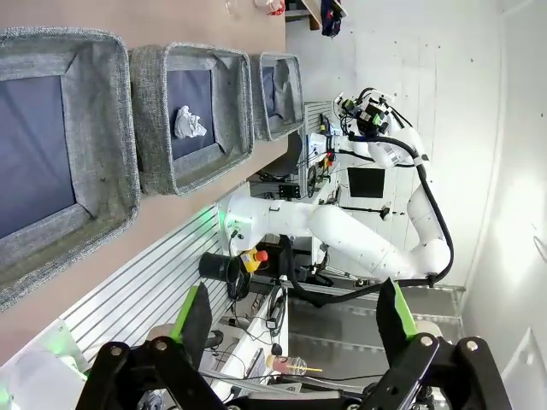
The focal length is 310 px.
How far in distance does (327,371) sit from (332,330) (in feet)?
1.933

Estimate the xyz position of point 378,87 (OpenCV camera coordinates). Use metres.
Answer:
(1.115, -1.339, 3.109)

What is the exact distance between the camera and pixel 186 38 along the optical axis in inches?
19.61

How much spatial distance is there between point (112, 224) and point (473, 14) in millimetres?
3750

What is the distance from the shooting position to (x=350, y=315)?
3.781m

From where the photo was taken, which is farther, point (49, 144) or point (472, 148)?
point (472, 148)

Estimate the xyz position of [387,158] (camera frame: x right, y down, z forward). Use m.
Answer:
(0.368, -0.169, 0.977)

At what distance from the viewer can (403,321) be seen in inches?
4.12

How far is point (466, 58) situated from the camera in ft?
8.627

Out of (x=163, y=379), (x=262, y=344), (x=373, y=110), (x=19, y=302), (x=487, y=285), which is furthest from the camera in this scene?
(x=487, y=285)

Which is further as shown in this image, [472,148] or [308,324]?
[308,324]

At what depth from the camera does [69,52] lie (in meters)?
0.271

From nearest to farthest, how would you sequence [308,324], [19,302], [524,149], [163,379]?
[163,379], [19,302], [524,149], [308,324]

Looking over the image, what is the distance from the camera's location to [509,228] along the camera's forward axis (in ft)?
8.377

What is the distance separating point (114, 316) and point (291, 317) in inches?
140.86

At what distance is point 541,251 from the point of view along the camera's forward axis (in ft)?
5.953

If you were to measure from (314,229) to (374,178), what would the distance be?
218.8cm

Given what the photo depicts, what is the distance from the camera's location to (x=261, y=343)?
1.156 m

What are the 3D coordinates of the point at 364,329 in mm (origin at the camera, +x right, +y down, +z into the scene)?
(1085, 1485, 3539)

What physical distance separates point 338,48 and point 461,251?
9.622 ft

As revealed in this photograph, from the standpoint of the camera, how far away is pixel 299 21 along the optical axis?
3074 millimetres

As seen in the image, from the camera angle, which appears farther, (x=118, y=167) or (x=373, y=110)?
(x=373, y=110)

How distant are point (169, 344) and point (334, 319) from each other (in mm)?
4013
